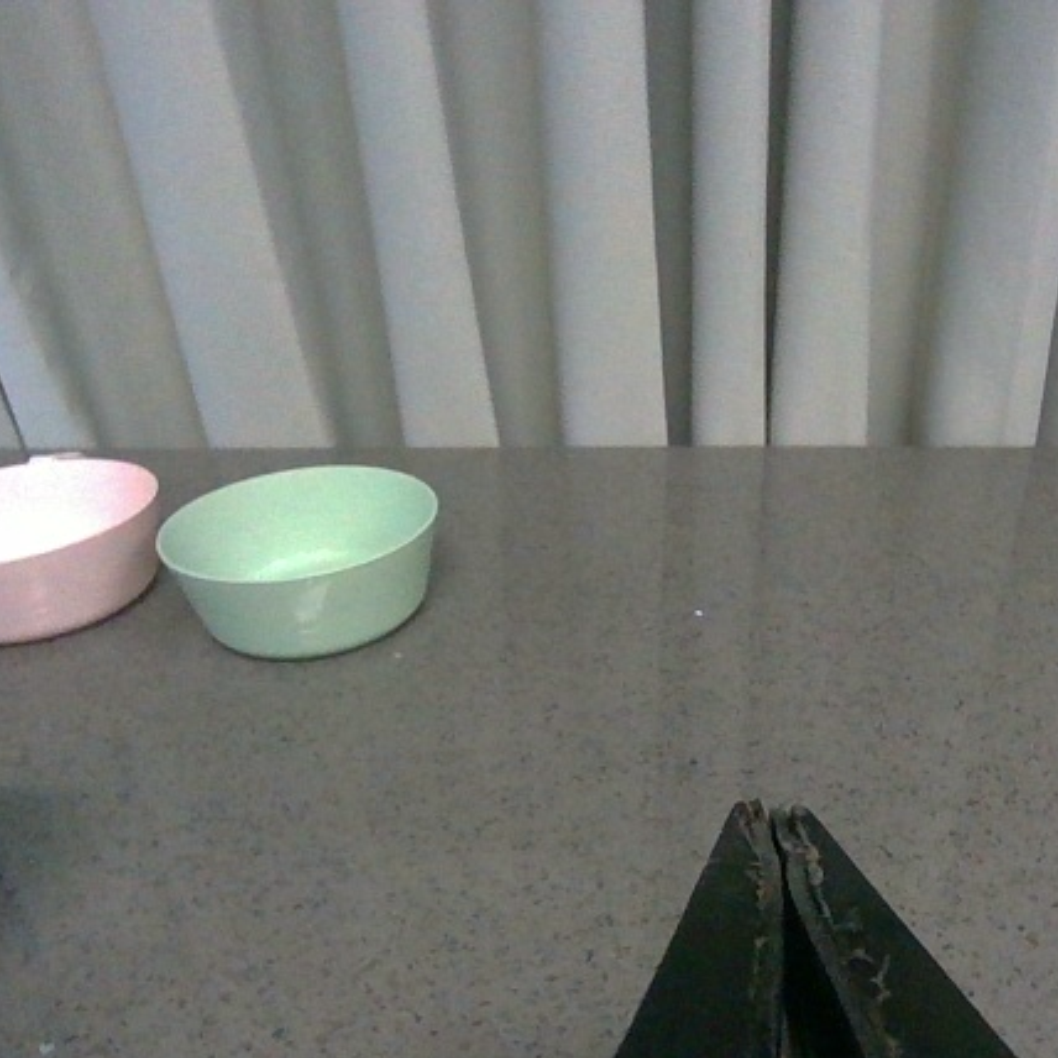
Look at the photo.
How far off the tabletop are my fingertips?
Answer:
159 mm
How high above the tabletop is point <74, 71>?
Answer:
217 mm
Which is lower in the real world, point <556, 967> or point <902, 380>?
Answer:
Point <556, 967>
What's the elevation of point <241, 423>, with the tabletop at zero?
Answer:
17 mm
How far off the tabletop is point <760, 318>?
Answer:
82 mm
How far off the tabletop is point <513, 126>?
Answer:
187 mm
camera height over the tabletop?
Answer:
228 mm
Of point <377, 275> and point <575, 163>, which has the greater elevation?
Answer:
Point <575, 163>
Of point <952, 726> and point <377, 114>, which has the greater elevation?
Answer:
Point <377, 114>
